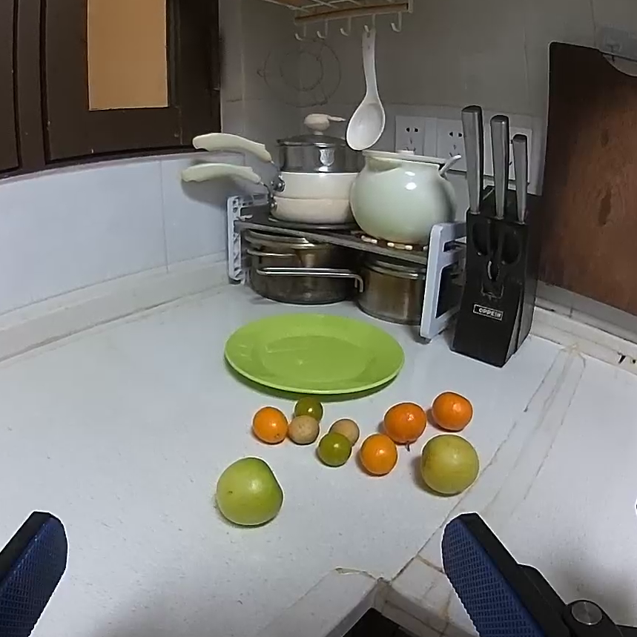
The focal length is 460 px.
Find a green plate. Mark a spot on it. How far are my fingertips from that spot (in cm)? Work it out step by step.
Where the fingertips would meet: pixel (253, 506), depth ≈ 13.1 cm
Green plate: pixel (290, 353), depth ≈ 58.1 cm
Forward = object depth - fingertip depth = 58.1 - 13.1 = 45.0 cm
Right of the fingertips ≈ 4.6 cm
Down from the fingertips ≈ -7.8 cm
Distance = √(forward² + right² + down²) = √(45.0² + 4.6² + (-7.8)²) = 45.9 cm
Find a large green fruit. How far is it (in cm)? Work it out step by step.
Position in the image: (249, 497)
Edges: (231, 463), (263, 523)
Size in the image = √((263 - 231)² + (523 - 463)²) = 68 px
Physical size ≈ 5.0 cm
Depth = focal length · physical size / size in the image = 460 · 5.0 / 68 = 33.8 cm
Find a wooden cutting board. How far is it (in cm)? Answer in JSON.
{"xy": [620, 216], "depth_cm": 46.5}
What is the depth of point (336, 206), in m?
0.675
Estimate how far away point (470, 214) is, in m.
0.492
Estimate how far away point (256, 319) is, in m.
0.696
